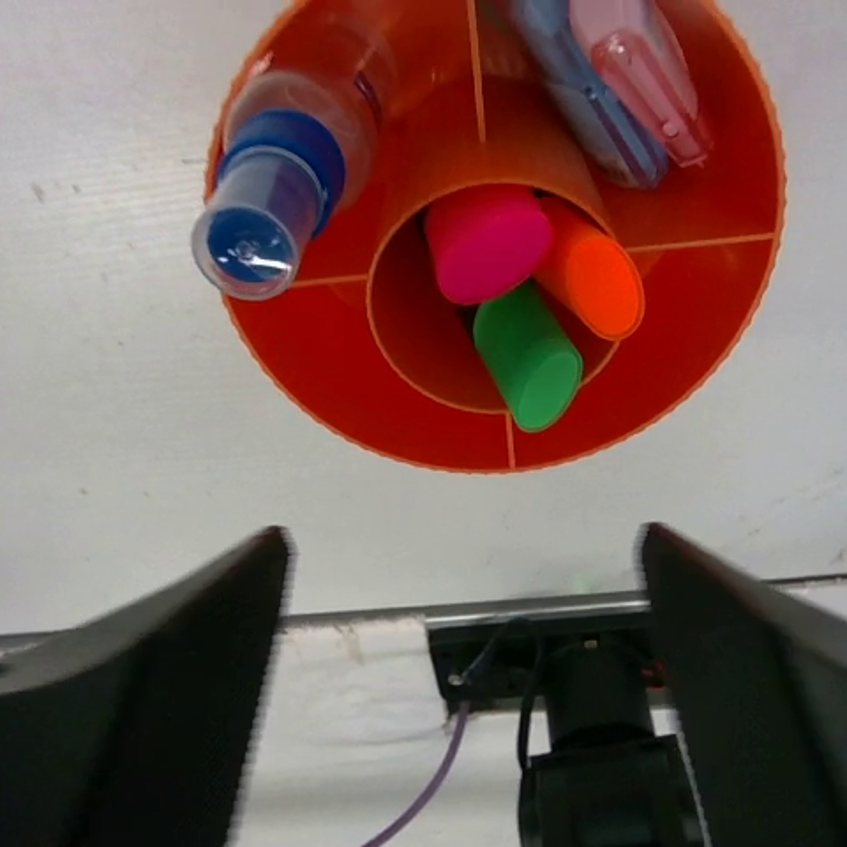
Query: if the hand moves 3.7 cm straight ahead, does it still fall short of the pastel pink highlighter at <652, 90>
A) No B) Yes
Result: B
Query: Is the pastel pink highlighter at <652, 90> rightward of where the gripper currently is?
A) Yes B) No
Result: A
Query: gripper pushed 7 cm where it points... still short of the spray bottle at <272, 177>?
A) No B) Yes
Result: A
Query: How far away along the pointing direction is the pastel blue highlighter at <572, 80> from the gripper fingertips?
A) 4.2 cm B) 9.2 cm C) 1.9 cm D) 0.9 cm
Result: B
Query: Should the TCP slide left or right to align with the pastel blue highlighter at <572, 80>?
A) right B) left
Result: A
Query: How far apart sideways are the gripper tips and the spray bottle at <272, 177>, and in what direction?
A) right 3.3 cm B) left 3.3 cm
Result: B
